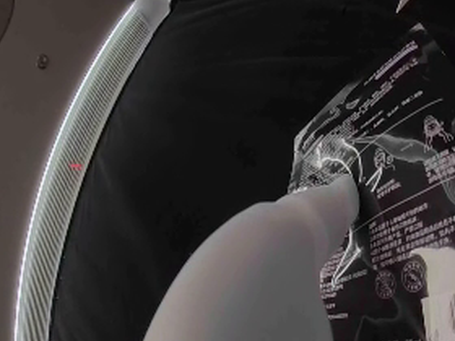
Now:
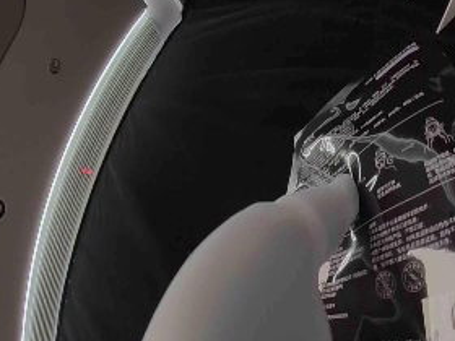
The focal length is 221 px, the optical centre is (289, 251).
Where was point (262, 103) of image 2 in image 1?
[251, 93]
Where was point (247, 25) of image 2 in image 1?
[236, 15]
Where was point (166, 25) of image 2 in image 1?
[155, 17]
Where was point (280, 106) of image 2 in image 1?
[268, 95]
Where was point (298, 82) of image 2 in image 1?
[286, 71]
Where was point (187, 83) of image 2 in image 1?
[176, 75]
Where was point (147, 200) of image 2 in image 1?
[137, 193]
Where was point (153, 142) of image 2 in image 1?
[142, 135]
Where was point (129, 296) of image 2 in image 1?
[120, 290]
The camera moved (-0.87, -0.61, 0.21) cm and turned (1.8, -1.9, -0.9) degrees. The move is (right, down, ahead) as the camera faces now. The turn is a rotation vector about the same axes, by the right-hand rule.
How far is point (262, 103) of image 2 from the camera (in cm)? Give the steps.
In image 1: (251, 93)
Lens distortion: too large to triangulate
Depth by eye ~ 66.4 cm
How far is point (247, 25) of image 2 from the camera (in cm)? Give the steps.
In image 1: (236, 15)
Lens distortion: too large to triangulate
Depth by eye ~ 79.0 cm
